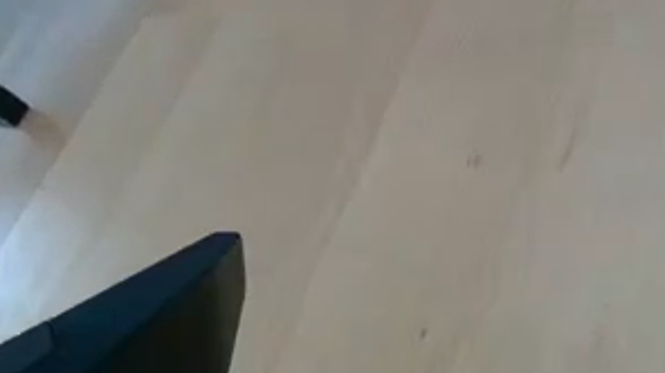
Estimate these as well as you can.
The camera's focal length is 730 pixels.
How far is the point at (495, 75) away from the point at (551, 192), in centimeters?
4.3
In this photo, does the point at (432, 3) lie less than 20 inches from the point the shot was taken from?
Yes
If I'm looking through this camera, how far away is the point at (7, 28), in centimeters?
37.3
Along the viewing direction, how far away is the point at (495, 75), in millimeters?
200
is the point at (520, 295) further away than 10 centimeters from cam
Yes
